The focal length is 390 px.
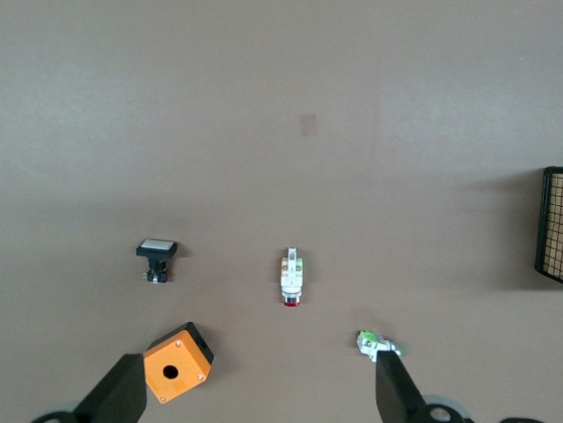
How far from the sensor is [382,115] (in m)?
0.553

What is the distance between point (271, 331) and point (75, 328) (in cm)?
30.6

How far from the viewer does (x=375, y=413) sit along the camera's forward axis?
618 millimetres

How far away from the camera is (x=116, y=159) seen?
57.0 cm

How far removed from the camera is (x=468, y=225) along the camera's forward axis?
573mm

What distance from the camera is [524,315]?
1.937 feet

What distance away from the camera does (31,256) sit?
0.593 meters

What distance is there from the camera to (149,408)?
625 mm

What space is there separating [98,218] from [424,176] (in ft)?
1.588

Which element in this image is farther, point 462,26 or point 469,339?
point 469,339

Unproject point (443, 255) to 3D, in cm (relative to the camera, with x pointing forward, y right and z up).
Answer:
(58.0, 24.3, -6.6)

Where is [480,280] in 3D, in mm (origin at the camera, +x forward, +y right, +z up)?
(584, 302, -104)

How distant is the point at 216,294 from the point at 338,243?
20.0 centimetres

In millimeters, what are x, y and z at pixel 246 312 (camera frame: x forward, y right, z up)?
(599, -53, -154)

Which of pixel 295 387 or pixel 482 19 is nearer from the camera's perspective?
pixel 482 19

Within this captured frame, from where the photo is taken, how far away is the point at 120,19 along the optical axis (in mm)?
542

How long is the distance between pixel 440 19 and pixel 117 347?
679 mm

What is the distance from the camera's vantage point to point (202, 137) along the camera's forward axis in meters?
0.563

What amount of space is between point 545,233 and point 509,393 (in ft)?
0.856

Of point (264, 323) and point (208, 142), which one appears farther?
point (264, 323)

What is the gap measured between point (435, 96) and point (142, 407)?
538 millimetres
